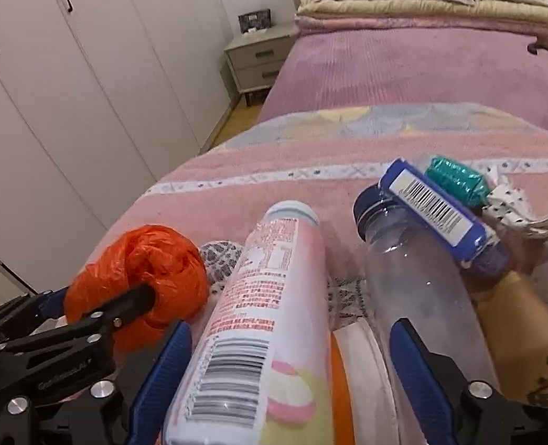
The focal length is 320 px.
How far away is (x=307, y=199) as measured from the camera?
0.817ft

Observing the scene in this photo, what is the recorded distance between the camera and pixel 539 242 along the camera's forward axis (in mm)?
128

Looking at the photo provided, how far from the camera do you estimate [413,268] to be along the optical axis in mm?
138

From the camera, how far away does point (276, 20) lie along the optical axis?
6.257 ft

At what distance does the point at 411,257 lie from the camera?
0.462 ft

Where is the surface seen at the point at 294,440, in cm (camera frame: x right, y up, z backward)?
(0.4, -5.2, -6.5)

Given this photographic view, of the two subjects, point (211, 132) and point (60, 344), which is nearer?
point (60, 344)

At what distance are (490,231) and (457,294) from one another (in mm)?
34

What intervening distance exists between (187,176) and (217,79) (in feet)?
5.75

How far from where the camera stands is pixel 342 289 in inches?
7.61

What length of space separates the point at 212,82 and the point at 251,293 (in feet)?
6.25

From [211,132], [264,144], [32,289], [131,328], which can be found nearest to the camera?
[131,328]

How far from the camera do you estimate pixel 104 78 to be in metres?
1.00

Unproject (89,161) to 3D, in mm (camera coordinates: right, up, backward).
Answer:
(-636, 219, -972)

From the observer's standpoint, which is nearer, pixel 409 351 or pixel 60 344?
pixel 409 351

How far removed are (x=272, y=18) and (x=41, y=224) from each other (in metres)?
1.90

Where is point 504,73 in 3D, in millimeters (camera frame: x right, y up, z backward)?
(649, 447, -684)

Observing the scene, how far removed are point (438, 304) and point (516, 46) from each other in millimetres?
1290

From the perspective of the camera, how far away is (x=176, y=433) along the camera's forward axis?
0.212 feet

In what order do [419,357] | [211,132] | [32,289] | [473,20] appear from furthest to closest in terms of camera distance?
[211,132] → [473,20] → [32,289] → [419,357]

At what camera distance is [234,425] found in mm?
64

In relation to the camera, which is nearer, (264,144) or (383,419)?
(383,419)
